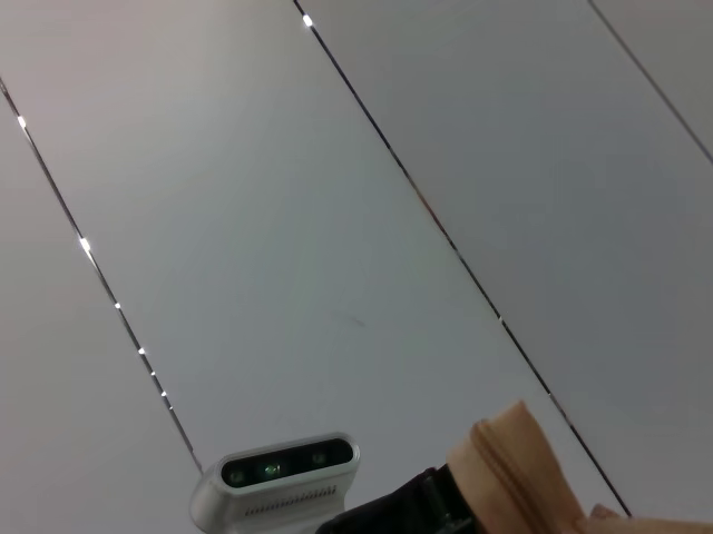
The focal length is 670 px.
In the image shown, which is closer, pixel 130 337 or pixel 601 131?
pixel 601 131

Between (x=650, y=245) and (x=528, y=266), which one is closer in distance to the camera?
(x=650, y=245)

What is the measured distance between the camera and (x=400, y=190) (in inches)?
34.31

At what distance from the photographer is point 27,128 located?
830 mm

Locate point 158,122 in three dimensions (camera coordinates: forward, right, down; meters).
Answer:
(0.855, -0.259, -0.184)

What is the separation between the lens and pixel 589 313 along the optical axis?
691 mm

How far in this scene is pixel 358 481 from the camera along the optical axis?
29.62 inches

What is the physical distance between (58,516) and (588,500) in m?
0.579

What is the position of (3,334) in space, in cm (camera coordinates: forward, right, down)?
(74.8, -39.6, 7.2)

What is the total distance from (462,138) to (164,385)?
430mm

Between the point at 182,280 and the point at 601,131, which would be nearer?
the point at 601,131

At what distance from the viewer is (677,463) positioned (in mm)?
684

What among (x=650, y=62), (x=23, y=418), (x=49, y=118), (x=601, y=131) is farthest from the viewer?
(x=49, y=118)

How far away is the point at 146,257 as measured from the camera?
798 millimetres

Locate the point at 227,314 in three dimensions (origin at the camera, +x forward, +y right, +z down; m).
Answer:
(0.790, -0.160, 0.054)

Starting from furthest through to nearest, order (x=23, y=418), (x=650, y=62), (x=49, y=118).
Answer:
(x=49, y=118), (x=23, y=418), (x=650, y=62)

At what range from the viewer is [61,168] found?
818 mm

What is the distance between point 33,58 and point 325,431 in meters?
0.592

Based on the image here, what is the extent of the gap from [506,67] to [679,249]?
0.734ft

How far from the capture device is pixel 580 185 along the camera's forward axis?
2.025ft

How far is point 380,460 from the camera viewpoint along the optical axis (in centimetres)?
76.3

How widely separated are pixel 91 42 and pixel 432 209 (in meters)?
0.489

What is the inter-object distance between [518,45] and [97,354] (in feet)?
1.789
